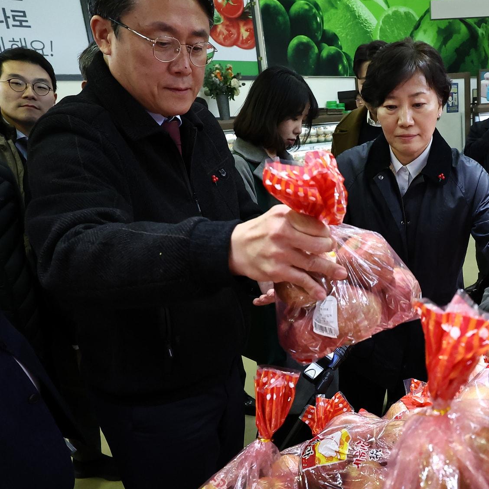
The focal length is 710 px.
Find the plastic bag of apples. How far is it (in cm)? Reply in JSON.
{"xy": [474, 484], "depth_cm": 67.5}
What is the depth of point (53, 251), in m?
0.85
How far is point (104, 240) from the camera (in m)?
0.80
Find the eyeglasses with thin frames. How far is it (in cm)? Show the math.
Pixel: (174, 48)
Edges: (108, 18), (212, 58)
Apparent span = √((212 - 108)² + (58 - 18)²) = 111 px
Actual span ≈ 15.6 cm
Distance from the camera = focal length · actual span / apparent span = 710 · 15.6 / 111 = 99.8 cm
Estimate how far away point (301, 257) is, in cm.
76.0
